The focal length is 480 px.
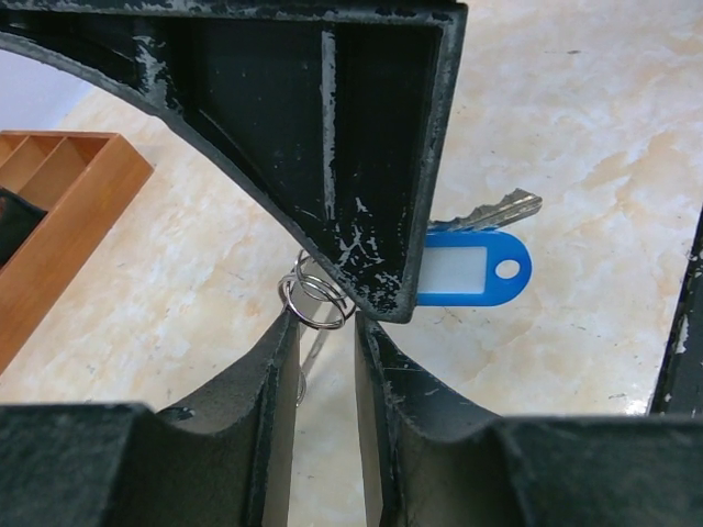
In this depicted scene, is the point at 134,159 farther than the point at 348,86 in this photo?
Yes

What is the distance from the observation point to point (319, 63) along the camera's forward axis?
3.86 inches

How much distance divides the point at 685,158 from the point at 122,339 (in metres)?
0.35

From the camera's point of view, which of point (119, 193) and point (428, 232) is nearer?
point (428, 232)

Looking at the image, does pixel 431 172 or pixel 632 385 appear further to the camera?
pixel 632 385

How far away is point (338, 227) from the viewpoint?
11.9 cm

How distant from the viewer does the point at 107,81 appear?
3.76 inches

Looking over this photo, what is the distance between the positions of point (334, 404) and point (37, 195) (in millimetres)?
369

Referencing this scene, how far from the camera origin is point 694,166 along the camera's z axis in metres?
0.24

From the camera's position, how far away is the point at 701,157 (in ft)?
0.78

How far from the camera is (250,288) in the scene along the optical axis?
1.001 feet

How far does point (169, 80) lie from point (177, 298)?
25.3 centimetres

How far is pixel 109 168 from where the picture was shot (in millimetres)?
403

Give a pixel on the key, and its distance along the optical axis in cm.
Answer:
[495,210], 12.4 cm

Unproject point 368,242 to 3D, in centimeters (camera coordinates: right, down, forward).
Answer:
(0.4, -0.5, 11.9)

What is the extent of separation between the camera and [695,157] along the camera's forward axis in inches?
9.42

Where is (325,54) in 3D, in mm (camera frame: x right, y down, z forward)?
(-5, -39, 88)
